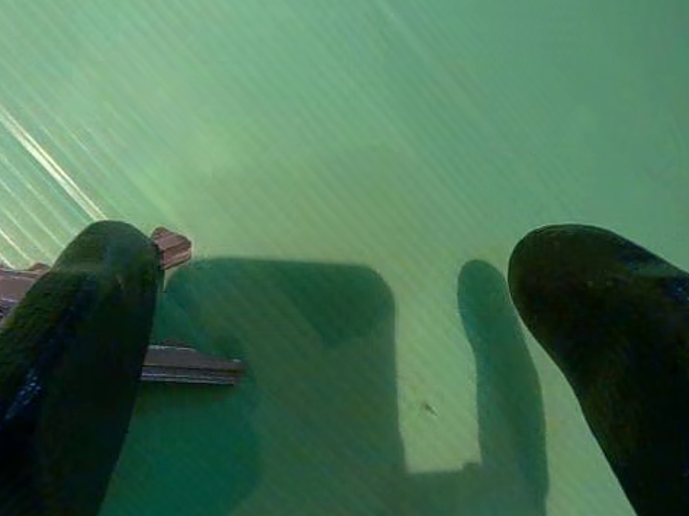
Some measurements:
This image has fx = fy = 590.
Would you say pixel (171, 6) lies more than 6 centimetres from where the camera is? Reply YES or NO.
YES
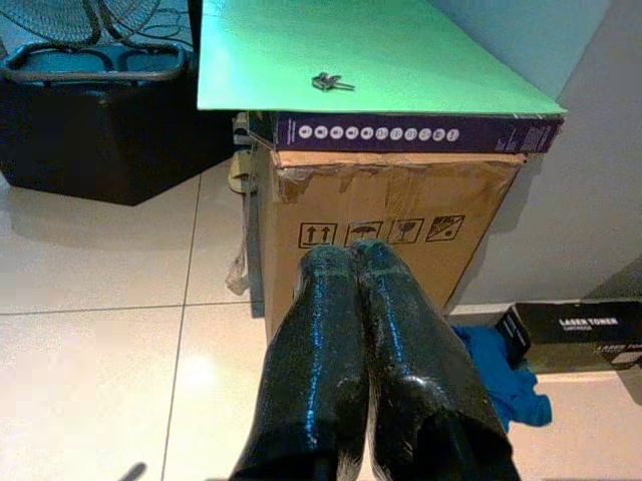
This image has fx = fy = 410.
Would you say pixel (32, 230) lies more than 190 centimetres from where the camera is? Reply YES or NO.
NO
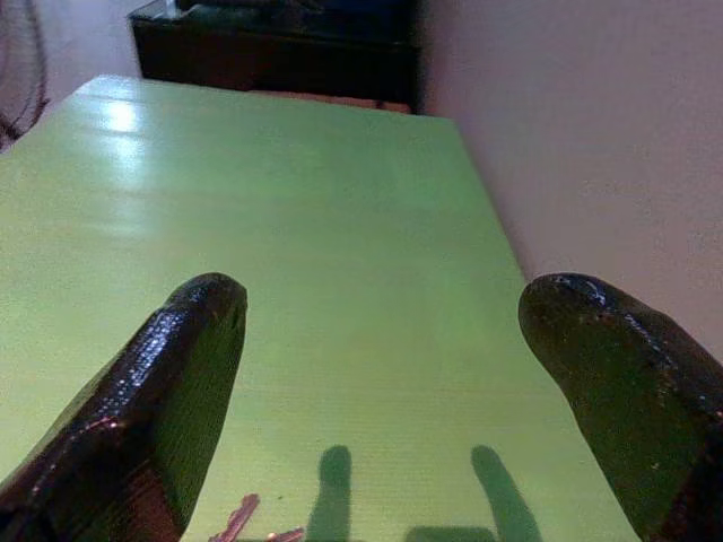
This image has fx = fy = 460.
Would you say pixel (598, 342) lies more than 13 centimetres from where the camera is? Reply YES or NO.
NO
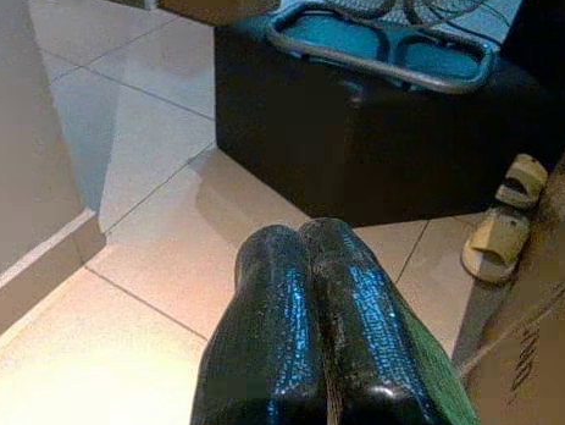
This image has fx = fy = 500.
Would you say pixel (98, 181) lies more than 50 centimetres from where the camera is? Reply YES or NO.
YES
